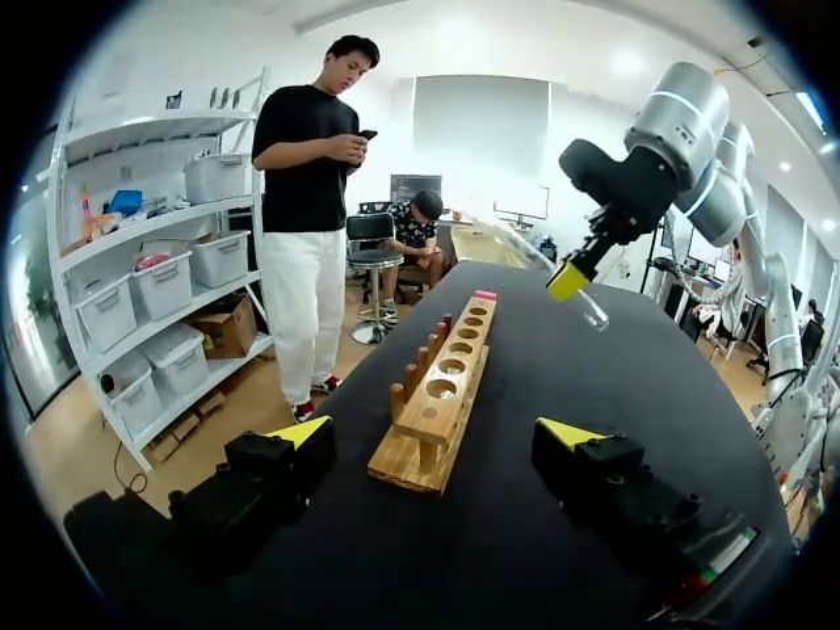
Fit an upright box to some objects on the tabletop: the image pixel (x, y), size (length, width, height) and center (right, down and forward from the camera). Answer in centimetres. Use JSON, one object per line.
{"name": "wooden test tube rack", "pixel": [431, 408], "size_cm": [23.5, 6.9, 8.5], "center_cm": [3.1, 6.4, 28.3]}

